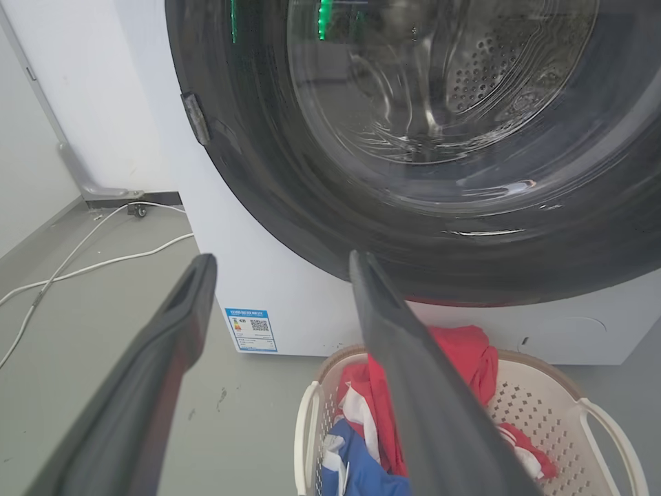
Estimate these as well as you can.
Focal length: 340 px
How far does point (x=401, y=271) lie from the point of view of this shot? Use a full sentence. The camera is separated from point (x=401, y=271) by 15.1 inches.
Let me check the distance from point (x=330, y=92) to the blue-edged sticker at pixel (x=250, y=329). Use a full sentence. The 3D distance between point (x=330, y=92) and the blue-edged sticker at pixel (x=250, y=329) comes to 14.8 inches.
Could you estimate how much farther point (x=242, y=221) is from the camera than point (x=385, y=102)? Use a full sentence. The distance from the camera to point (x=242, y=221) exceeds that to point (x=385, y=102) by 2.2 inches.
